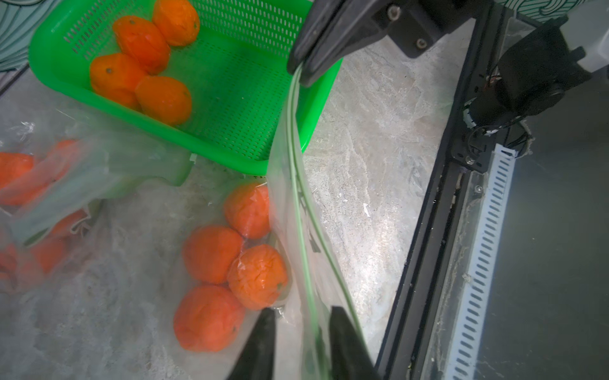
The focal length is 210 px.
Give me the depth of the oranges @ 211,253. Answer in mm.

Its depth is about 264 mm.

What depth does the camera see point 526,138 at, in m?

Looks like 0.392 m.

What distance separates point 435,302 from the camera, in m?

Approximately 0.317 m.

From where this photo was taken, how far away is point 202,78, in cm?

I'd estimate 37.8 cm.

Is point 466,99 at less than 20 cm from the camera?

no

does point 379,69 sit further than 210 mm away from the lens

yes

